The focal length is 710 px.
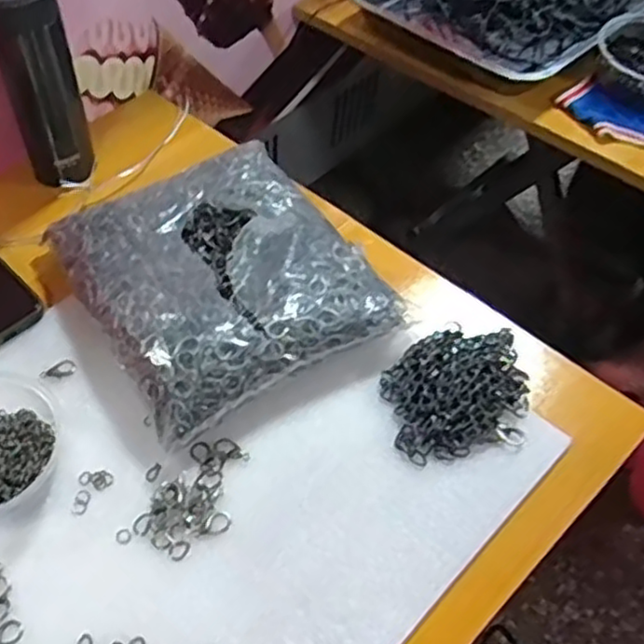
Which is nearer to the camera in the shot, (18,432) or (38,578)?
(38,578)

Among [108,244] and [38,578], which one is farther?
[108,244]

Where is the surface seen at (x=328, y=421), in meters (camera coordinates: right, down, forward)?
(0.003, 0.078, 0.551)

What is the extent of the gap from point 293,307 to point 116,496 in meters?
0.192

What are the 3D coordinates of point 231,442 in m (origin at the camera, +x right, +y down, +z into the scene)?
(-0.070, 0.092, 0.529)

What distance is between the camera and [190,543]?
1.562 ft

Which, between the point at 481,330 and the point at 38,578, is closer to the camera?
the point at 38,578

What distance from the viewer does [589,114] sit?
771 millimetres

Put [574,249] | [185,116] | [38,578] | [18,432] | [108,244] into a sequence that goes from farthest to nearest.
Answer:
[574,249], [185,116], [108,244], [18,432], [38,578]

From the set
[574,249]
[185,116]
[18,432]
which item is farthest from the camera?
[574,249]

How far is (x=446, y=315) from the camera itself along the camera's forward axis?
0.634 metres

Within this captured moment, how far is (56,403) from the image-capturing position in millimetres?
532

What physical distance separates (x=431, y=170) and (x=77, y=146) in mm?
845

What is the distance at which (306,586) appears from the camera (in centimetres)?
46.6

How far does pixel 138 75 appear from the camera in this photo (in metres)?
0.783

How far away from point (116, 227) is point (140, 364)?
0.151 metres

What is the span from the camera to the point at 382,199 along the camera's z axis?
4.304 feet

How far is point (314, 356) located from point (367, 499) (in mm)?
112

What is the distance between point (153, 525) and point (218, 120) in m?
0.597

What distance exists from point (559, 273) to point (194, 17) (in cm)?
66.1

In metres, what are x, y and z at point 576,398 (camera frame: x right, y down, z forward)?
(0.196, 0.061, 0.585)

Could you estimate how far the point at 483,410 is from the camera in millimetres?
546

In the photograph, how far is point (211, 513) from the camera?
492mm
